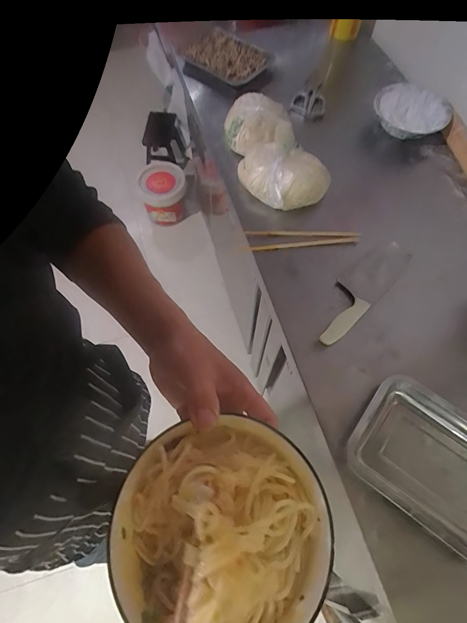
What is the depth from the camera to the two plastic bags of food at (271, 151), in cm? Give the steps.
Edges: (237, 98), (311, 205)
Real span across the line of sight: about 29.0 cm
Span in pixels = sqrt((311 - 237)^2 + (205 - 98)^2) = 130 px
Focal length: about 350 px
Depth = focal length * real span / span in pixels = 350 * 29.0 / 130 = 78.1 cm
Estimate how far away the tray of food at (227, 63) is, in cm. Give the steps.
Edges: (192, 45), (255, 79)
Real span across the line of sight: about 19.2 cm
Span in pixels = sqrt((255 - 192)^2 + (79 - 45)^2) = 72 px
Depth = focal length * real span / span in pixels = 350 * 19.2 / 72 = 93.3 cm
